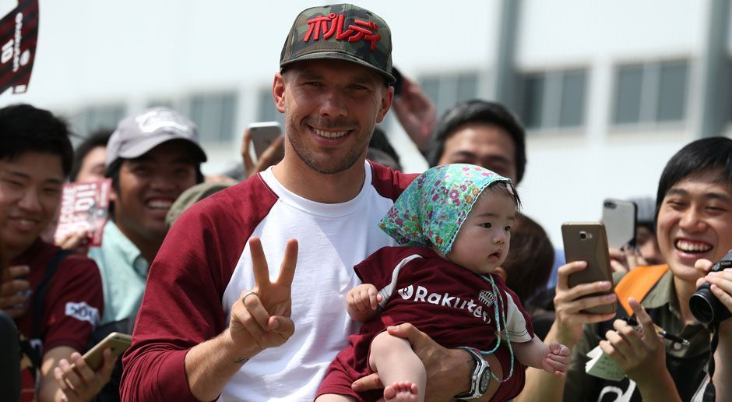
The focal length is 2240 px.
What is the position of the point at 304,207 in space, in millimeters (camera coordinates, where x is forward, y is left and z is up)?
(7824, 213, -23)

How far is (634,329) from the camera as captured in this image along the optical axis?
358 inches

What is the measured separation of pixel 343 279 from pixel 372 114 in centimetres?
58

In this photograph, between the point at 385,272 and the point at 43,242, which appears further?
the point at 43,242

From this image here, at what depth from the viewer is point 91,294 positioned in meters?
10.5

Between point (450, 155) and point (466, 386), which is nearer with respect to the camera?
point (466, 386)

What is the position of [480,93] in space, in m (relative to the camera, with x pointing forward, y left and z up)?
(47.97, -2.44, 2.31)

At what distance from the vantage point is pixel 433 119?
50.1 feet

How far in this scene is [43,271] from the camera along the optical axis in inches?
416

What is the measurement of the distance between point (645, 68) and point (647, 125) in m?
1.15

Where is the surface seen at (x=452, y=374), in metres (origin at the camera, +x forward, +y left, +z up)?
(7.55, -0.29, -0.58)

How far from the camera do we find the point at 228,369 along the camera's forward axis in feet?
22.9

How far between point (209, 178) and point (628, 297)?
426 centimetres

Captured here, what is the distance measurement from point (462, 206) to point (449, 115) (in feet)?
16.9

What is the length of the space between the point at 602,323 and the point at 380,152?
6.79 ft

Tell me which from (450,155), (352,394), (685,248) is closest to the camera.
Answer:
(352,394)

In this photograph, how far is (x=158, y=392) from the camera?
23.7ft

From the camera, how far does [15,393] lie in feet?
22.0

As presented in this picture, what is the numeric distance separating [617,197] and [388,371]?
119ft

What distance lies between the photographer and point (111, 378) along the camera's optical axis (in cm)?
1012

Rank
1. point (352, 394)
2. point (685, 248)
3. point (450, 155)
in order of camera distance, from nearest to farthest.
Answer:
1. point (352, 394)
2. point (685, 248)
3. point (450, 155)

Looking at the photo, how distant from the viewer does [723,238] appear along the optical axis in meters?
9.62
